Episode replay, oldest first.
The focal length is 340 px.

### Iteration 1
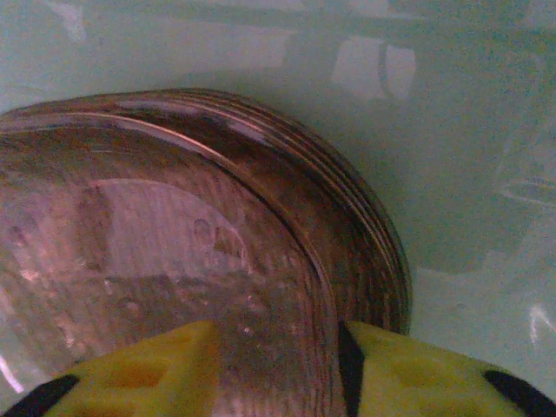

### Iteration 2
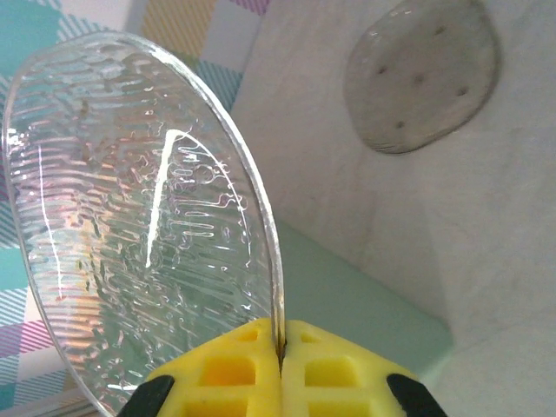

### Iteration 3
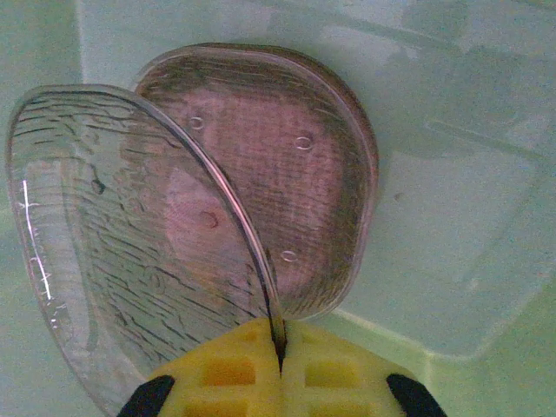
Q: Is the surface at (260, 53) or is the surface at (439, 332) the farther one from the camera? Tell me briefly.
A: Looks like the surface at (439, 332).
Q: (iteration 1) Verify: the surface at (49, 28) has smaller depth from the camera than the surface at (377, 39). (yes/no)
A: No
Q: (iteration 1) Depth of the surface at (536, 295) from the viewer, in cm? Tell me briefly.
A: The depth is 9.4 centimeters.
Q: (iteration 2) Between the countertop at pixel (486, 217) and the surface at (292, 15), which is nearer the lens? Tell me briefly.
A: The countertop at pixel (486, 217), I think.
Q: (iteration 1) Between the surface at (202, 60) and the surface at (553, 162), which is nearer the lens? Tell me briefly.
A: That would be the surface at (553, 162).
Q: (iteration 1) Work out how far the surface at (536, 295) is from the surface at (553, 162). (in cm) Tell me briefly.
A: The distance is about 3.9 centimeters.
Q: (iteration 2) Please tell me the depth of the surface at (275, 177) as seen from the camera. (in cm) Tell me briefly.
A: Approximately 48.5 centimeters.
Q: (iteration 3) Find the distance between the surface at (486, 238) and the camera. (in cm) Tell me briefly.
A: I'd say 18.0 centimeters.
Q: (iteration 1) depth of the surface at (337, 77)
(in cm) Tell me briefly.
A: It's roughly 8.9 centimeters from the lens.
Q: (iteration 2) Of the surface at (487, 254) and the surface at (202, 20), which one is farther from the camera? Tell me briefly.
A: The more distant is the surface at (202, 20).
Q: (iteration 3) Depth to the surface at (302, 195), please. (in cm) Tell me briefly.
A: Approximately 18.3 centimeters.
